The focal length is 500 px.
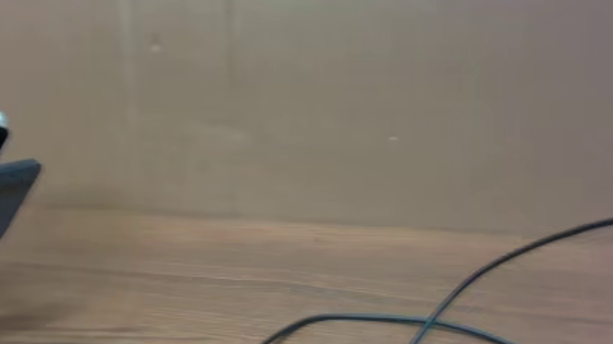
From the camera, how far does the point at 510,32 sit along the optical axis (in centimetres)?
56.3

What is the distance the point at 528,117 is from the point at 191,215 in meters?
0.420

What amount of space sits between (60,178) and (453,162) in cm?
52.6

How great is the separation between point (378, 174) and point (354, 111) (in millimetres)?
82

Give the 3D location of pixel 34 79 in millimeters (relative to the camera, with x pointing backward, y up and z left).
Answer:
(-635, 127, 369)

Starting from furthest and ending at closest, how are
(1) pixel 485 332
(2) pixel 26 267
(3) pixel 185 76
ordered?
(3) pixel 185 76 > (2) pixel 26 267 > (1) pixel 485 332

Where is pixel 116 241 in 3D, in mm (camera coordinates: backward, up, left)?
(-583, -85, 235)

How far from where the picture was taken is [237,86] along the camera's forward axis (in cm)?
60.9

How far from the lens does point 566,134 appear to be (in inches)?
23.01

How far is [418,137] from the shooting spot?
603 millimetres

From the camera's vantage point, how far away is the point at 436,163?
60.8cm

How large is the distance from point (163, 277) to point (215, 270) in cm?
5.6

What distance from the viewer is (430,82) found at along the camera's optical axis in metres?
0.585

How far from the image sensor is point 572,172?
1.951 ft

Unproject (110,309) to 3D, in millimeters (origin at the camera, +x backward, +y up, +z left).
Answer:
(-444, -131, 186)

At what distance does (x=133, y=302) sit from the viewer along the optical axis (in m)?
0.456

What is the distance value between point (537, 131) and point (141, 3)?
1.575ft

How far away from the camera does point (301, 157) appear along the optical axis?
0.625m

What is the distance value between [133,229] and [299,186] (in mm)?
222

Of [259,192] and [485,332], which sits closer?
[485,332]

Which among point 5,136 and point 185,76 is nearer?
point 5,136

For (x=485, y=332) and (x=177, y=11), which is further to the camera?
(x=177, y=11)

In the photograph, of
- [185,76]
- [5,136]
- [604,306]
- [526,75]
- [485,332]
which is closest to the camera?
[5,136]
